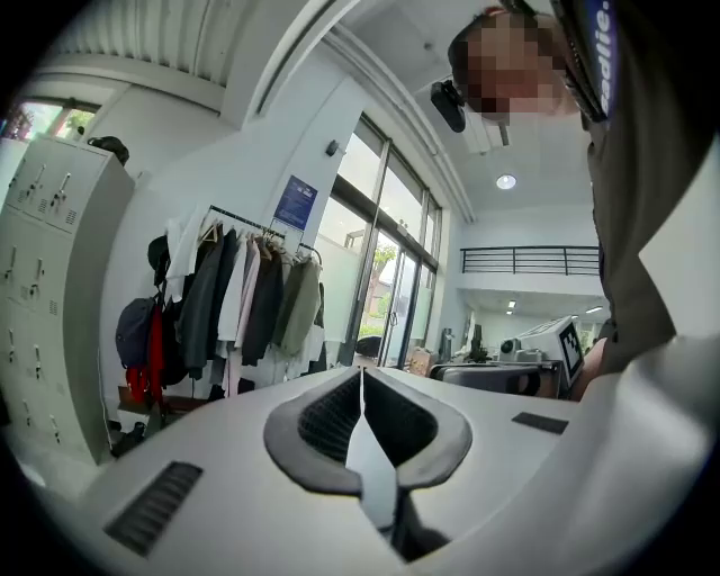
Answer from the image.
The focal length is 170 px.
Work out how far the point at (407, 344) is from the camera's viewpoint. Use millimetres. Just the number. 3410
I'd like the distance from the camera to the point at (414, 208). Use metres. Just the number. 3.617
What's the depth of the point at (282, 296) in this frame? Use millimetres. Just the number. 967
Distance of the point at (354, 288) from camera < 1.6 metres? Nope.
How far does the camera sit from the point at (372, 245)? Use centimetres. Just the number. 254.8
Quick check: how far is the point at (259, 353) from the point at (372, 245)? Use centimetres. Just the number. 210.9
